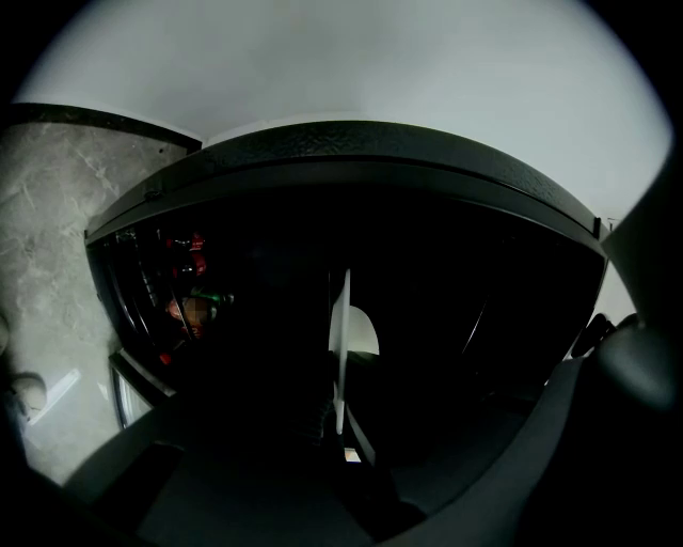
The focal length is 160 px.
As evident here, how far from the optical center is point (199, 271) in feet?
1.01
